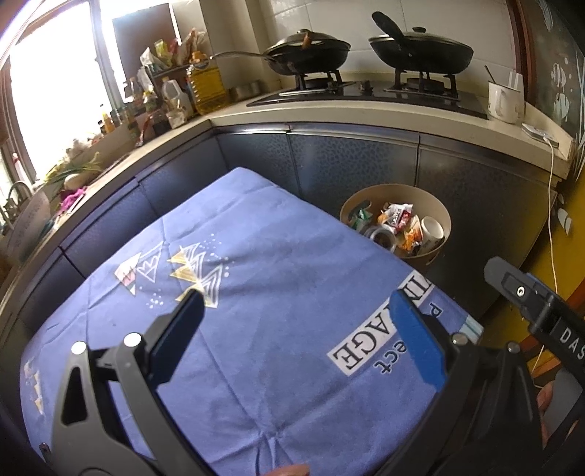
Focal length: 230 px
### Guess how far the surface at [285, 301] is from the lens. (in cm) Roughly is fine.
27 cm

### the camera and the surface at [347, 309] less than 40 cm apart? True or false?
true

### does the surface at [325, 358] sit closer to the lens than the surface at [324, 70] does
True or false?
true

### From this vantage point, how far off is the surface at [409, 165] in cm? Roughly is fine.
46 cm

